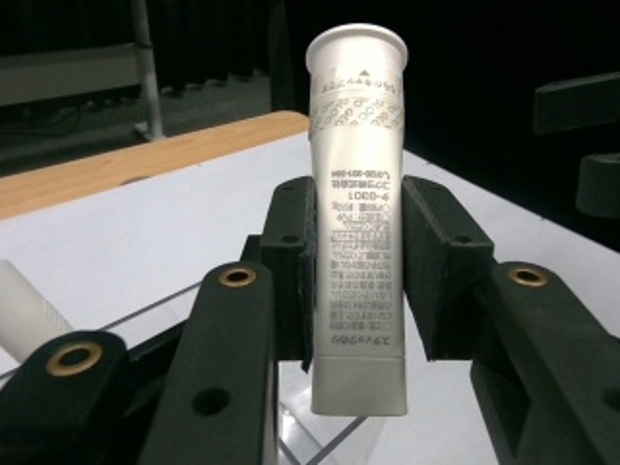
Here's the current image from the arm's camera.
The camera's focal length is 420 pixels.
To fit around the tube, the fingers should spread 0.7 in.
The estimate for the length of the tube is 3.3 in.
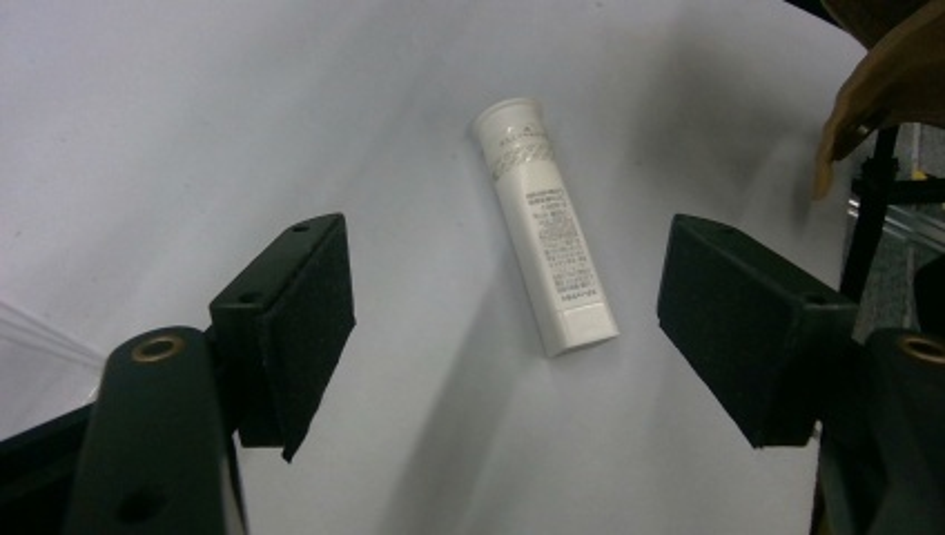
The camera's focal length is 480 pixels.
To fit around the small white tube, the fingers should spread 0.9 in.
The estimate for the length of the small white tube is 3.5 in.
